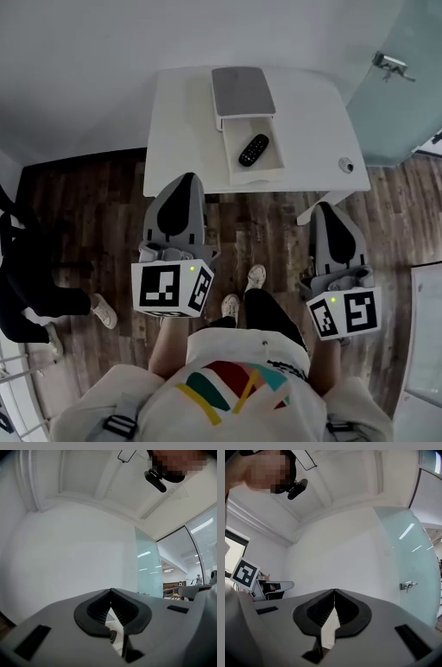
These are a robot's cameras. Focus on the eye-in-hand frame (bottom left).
<question>Estimate the distance between the camera and pixel [121, 598].
A) 3.3 centimetres B) 31.5 centimetres C) 7.0 centimetres D) 14.8 centimetres</question>
<answer>C</answer>
<question>Estimate the distance between the camera and pixel [53, 542].
A) 69.7 centimetres B) 45.9 centimetres</question>
<answer>A</answer>
<question>Estimate the distance between the camera and pixel [76, 535].
A) 40.7 centimetres B) 84.6 centimetres</question>
<answer>B</answer>
<question>Estimate the distance between the camera and pixel [120, 572].
A) 63.9 centimetres B) 198.0 centimetres C) 93.1 centimetres D) 135.8 centimetres</question>
<answer>C</answer>
<question>Estimate the distance between the camera and pixel [110, 507].
A) 157.2 centimetres B) 307.9 centimetres C) 603.4 centimetres D) 80.2 centimetres</question>
<answer>A</answer>
<question>Estimate the distance between the camera and pixel [51, 571].
A) 60.8 centimetres B) 102.1 centimetres C) 171.7 centimetres</question>
<answer>A</answer>
<question>Tell me if pixel [79, 558] is nearer to the camera than 100 centimetres.
A) No B) Yes</question>
<answer>B</answer>
<question>Estimate the real-world distance between pixel [53, 542] and pixel [51, 571].
A) 38.3 centimetres B) 60.6 centimetres C) 24.3 centimetres</question>
<answer>A</answer>
